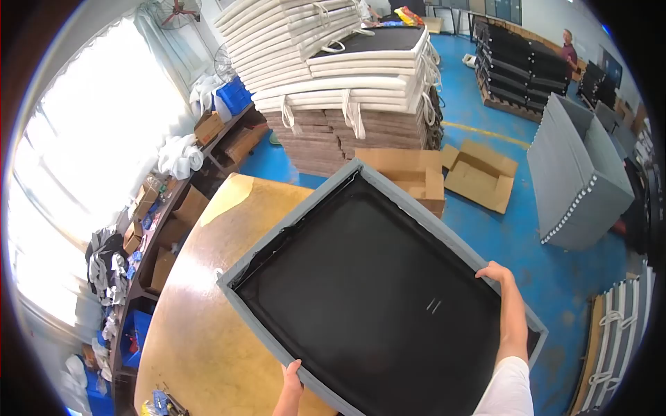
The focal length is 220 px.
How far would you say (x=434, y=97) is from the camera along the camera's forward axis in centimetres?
140.5

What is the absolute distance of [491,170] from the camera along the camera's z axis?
4.837ft

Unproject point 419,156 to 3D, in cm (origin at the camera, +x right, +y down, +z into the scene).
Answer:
(51.5, -37.9, 121.0)

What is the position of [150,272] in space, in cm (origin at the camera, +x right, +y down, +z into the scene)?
(-188.6, 55.4, 151.5)

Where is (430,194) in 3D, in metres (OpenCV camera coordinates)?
(0.523, -0.130, 1.106)

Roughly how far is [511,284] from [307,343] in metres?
0.60

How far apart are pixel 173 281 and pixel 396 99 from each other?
1.46m

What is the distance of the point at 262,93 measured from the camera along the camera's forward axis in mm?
1205

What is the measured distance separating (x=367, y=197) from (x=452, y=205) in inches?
47.08

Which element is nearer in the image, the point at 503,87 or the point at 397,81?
the point at 397,81

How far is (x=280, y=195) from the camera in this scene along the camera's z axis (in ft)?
3.03

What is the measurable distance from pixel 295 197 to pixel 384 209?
0.40m

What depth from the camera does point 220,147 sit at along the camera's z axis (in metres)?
2.59

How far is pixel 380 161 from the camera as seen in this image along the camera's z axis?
1.33 m

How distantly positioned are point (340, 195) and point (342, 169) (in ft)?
0.29

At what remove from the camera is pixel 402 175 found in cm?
130.6

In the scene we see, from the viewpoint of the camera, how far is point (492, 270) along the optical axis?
0.52 m

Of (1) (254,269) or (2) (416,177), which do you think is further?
(2) (416,177)

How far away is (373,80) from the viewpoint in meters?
0.86

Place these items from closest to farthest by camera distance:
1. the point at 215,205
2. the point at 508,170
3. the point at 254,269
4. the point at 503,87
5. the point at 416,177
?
the point at 254,269 → the point at 215,205 → the point at 416,177 → the point at 508,170 → the point at 503,87

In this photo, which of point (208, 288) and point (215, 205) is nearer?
point (208, 288)

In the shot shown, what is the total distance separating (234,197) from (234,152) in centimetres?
172.5

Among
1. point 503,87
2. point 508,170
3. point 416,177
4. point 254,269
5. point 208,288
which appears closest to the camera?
point 254,269
